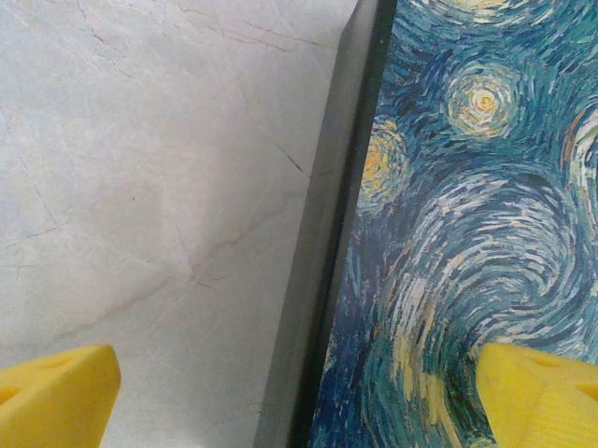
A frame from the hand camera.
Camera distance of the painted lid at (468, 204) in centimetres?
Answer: about 10.1cm
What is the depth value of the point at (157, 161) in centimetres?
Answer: about 14.6cm
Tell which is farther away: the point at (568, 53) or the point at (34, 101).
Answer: the point at (34, 101)
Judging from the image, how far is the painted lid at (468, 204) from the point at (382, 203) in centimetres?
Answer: about 2.5cm
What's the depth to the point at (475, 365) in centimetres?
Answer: about 10.0cm
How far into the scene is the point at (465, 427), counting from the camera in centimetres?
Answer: about 10.1cm
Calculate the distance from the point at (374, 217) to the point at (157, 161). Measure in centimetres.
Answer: about 9.3cm
